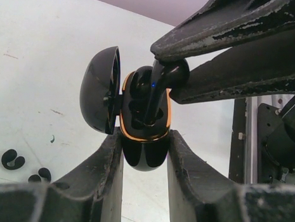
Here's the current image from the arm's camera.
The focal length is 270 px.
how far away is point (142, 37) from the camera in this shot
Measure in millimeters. About 554 millimeters.
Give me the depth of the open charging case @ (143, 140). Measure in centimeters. Looks like 11.3 centimeters.
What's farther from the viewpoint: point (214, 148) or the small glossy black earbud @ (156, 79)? It would be point (214, 148).
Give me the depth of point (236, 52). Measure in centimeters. Roughly 10.7 centimeters from the viewpoint.
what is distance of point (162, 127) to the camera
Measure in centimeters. Its depth is about 11.6 centimeters.
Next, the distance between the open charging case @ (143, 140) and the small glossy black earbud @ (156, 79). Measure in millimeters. Estimated: 26 millimeters.
